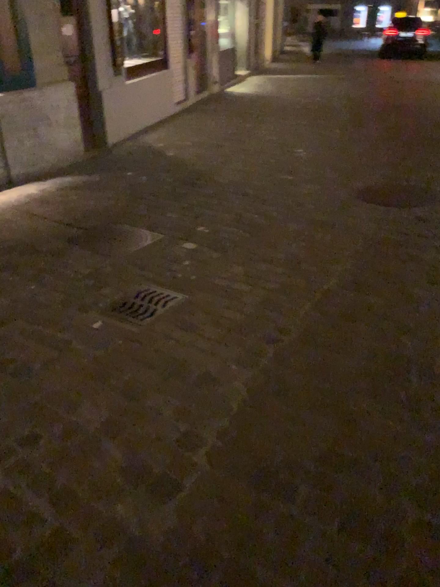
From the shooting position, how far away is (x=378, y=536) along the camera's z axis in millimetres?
1415

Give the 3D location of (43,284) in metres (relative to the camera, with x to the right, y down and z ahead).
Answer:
(-1.03, -0.02, 2.88)

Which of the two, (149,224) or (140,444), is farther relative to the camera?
(149,224)

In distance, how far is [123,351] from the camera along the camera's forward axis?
228 centimetres

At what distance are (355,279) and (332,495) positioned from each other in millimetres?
1569

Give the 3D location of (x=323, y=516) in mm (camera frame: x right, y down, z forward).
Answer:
(314, 691, 1481)

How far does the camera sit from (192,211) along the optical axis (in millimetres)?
4031

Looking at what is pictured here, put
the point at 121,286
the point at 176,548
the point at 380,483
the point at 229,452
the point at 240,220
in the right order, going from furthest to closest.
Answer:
the point at 240,220 → the point at 121,286 → the point at 229,452 → the point at 380,483 → the point at 176,548

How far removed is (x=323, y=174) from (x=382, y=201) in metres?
0.97

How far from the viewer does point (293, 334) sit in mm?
2375

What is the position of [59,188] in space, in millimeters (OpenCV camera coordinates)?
(-1460, -907, 4492)

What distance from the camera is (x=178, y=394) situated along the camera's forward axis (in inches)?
78.5

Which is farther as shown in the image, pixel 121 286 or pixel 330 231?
pixel 330 231

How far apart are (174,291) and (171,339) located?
503 millimetres

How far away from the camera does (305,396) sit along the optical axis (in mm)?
1975

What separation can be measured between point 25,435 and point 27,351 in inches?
22.7

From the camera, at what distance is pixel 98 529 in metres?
1.44

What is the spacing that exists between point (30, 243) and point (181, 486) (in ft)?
7.80

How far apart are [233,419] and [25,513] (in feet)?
2.51

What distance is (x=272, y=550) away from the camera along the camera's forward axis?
138cm

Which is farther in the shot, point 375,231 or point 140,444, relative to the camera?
point 375,231

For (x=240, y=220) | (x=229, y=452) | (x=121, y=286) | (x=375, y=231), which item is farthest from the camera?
(x=240, y=220)

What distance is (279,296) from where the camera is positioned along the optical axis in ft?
8.96
